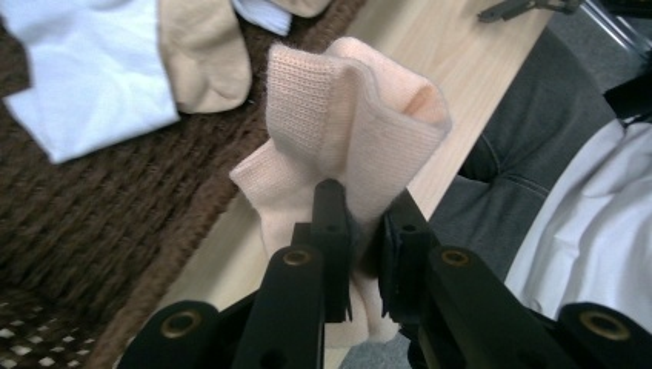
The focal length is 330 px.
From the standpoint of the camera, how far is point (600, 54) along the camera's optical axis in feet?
4.085

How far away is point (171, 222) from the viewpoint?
0.777 ft

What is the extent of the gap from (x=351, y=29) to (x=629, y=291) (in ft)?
1.269

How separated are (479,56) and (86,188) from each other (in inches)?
13.08

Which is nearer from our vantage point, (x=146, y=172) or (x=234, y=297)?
(x=146, y=172)

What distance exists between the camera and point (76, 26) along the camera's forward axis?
0.688 feet

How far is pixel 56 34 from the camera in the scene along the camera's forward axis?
20.8 cm

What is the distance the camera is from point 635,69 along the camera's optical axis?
1291 millimetres

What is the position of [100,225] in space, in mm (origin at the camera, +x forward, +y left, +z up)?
(225, 154, -28)

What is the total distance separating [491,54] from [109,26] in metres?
0.305

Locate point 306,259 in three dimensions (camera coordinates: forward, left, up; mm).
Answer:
(71, 4, -16)

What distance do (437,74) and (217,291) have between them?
255mm

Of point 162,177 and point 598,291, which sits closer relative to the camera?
point 162,177

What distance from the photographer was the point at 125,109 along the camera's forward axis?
0.704ft

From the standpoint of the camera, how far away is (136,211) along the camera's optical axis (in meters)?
0.231

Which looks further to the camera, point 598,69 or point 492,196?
point 598,69

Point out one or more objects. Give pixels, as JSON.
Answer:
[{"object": "peach sock", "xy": [362, 116]}]

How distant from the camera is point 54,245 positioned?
8.63 inches
